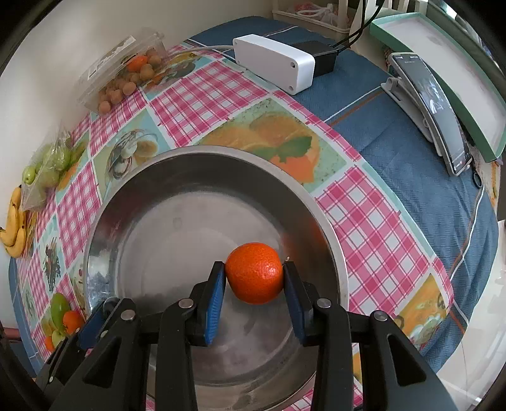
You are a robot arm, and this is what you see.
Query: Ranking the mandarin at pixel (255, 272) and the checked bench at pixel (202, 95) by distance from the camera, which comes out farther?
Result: checked bench
